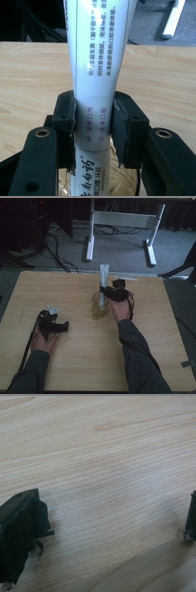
Prompt: Camera distance of the white tube near column 97, row 61? Round it.
Response: 8 cm.

Prompt: Camera distance of the spot at column 57, row 33? Round it.
Response: 135 cm.

Prompt: Camera distance of the spot at column 9, row 129? Round it.
Response: 28 cm.

Prompt: Camera distance of the spot at column 98, row 10? Round it.
Response: 7 cm.

Prompt: Camera distance of the spot at column 79, row 146? Round it.
Response: 9 cm.

Prompt: Camera distance of the spot at column 60, row 75? Round it.
Response: 33 cm.

Prompt: Depth reading at the spot at column 150, row 91? Round it.
Response: 27 cm.

Prompt: Report the depth value at the spot at column 83, row 126. Round it.
Response: 9 cm.

